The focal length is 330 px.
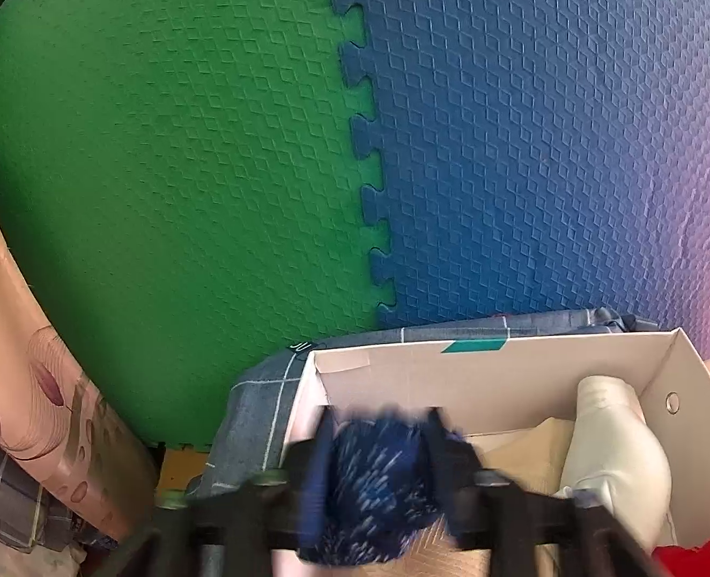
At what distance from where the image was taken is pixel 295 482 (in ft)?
0.237

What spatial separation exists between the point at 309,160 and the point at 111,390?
555 mm

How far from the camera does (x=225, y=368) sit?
0.448m

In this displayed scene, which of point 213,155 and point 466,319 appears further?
point 466,319

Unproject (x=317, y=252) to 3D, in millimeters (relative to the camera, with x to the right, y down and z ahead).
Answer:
(-42, -39, 362)

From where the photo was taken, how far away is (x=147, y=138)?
0.275 metres

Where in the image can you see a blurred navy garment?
(379, 487)

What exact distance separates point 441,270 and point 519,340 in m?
0.187

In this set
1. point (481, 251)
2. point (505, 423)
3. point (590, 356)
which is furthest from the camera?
point (481, 251)

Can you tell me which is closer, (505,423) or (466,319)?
(505,423)

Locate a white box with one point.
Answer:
(707,418)

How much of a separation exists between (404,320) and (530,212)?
20.0 cm

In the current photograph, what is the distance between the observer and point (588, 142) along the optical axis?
265 mm

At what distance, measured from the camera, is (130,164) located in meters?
0.290

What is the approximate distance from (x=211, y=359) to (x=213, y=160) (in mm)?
279

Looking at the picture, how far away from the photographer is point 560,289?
1.219 feet

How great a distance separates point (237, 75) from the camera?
0.245 metres

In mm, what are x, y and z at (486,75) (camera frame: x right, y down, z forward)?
(114, -200, 239)

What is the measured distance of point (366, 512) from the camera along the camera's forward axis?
8.2 centimetres
